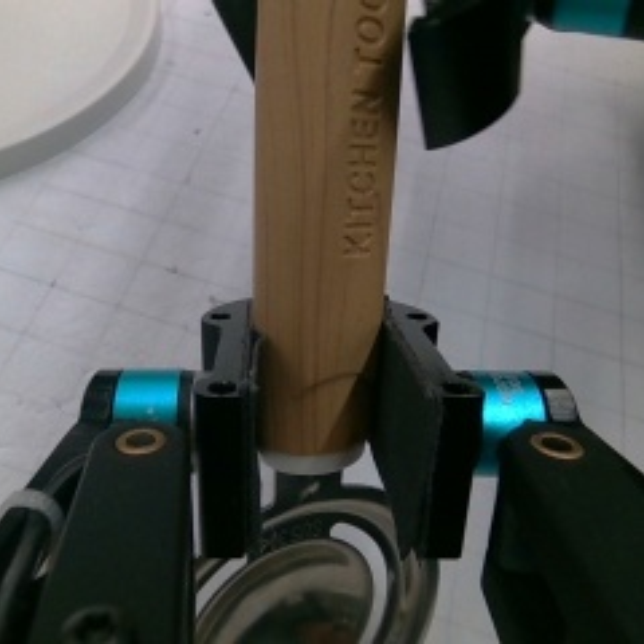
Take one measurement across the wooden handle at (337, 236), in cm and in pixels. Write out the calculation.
Real size ≈ 1.9 cm
Edge pixels: (255, 232), (386, 239)
Size in the image = √((386 − 255)² + (239 − 232)²) = 131 px
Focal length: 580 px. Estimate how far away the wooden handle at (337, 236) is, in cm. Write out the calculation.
Depth = focal length × real size ÷ size in the image = 580 × 1.9 ÷ 131 = 8.4 cm
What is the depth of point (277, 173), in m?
0.08
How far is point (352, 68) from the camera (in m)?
0.08
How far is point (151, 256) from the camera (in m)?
0.20
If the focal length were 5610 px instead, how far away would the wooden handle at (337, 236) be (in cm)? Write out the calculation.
Depth = focal length × real size ÷ size in the image = 5610 × 1.9 ÷ 131 = 81.4 cm
